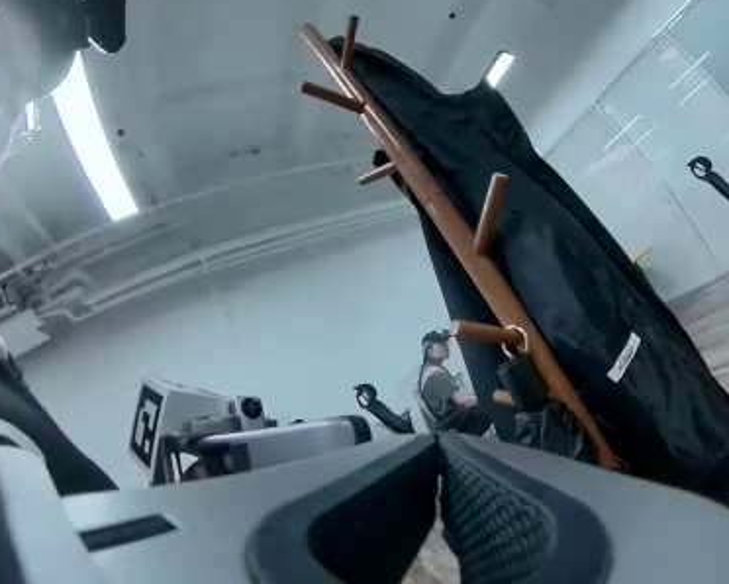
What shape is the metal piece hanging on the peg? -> A round ring
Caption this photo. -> Tilted gripper view of a wooden coat rack
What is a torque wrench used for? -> It tightens a bolt or nut to a specific amount of turning force.
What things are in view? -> A wooden coat rack with black fabric and a small black item hanging on it, a seated person in a cap, gripper jaws, some equipment with a black-and-white marker, and ceiling lights.
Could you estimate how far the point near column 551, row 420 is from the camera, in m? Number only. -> 0.24
